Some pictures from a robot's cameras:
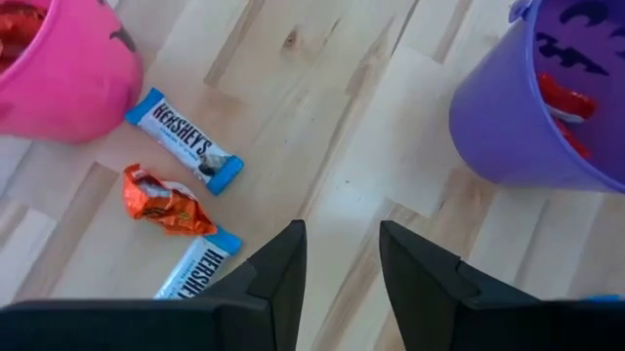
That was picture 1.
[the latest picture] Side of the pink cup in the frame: left.
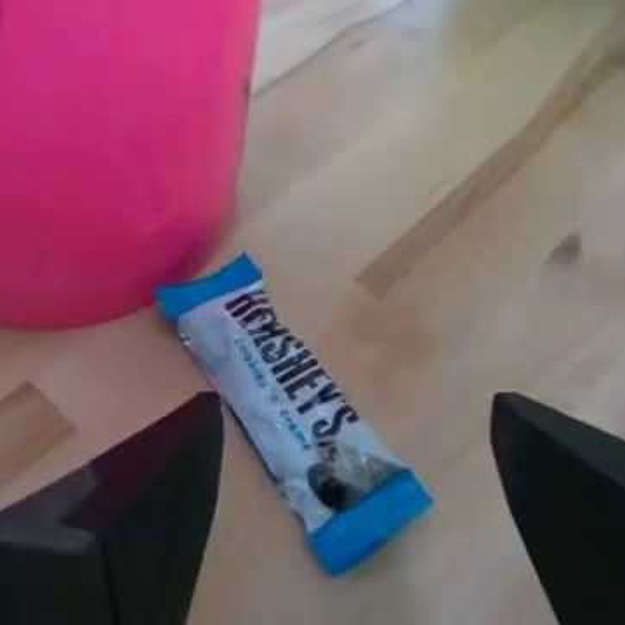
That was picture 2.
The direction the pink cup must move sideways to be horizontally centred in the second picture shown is right.
